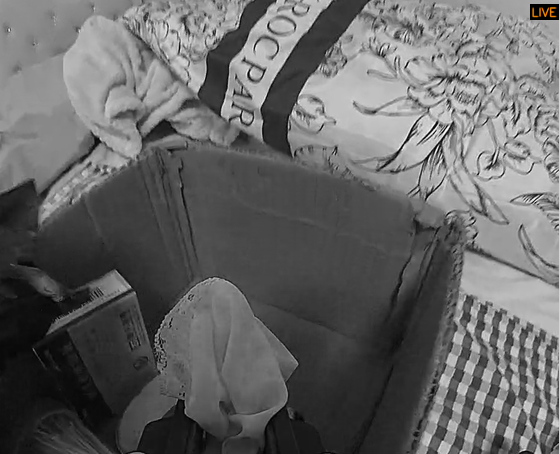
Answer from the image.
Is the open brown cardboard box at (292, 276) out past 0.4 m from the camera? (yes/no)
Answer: No.
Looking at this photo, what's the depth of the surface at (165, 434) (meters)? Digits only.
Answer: 0.080
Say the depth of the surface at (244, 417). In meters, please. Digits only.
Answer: 0.090
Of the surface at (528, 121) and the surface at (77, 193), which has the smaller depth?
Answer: surface at (528, 121)
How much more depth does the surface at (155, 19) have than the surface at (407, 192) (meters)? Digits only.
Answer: 0.091
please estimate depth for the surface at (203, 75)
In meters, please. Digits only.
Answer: 0.448
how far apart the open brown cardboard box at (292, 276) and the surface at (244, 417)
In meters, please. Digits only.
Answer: 0.204
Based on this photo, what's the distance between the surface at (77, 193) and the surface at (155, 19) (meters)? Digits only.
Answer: 0.289
